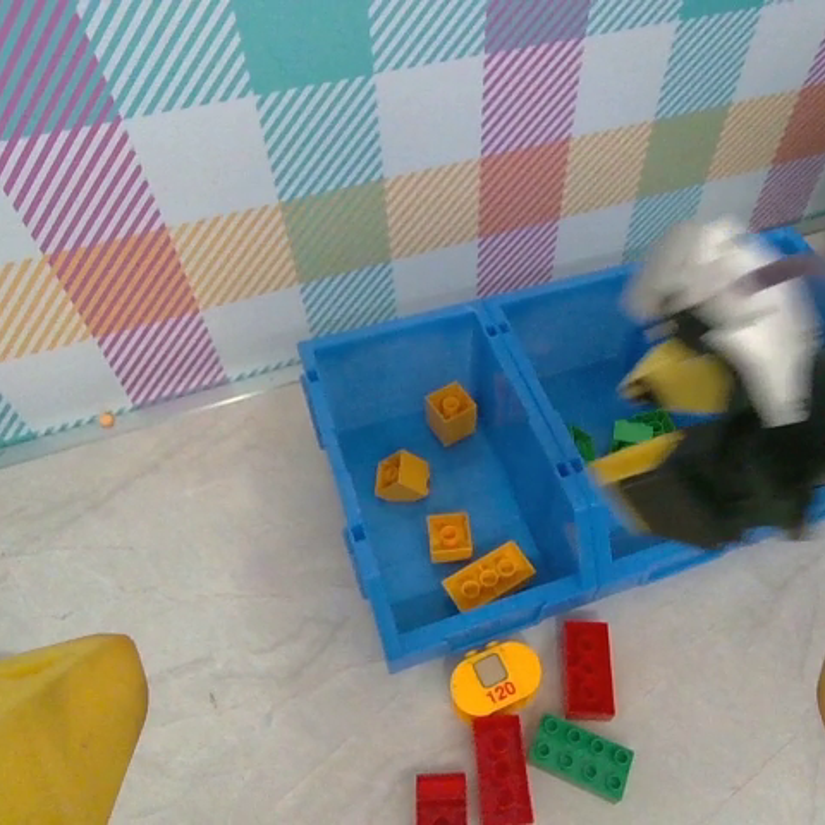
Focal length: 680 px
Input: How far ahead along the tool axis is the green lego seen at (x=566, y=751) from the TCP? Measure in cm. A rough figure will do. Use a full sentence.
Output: Only counting the approach direction, the green lego seen at (x=566, y=751) is forward of the fingertip plane by 23 cm.
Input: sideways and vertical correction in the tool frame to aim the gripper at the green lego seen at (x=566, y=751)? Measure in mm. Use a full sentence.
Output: The in-plane displacement from the gripper axis to the green lego seen at (x=566, y=751) amounts to 59 mm to the right and 316 mm down.
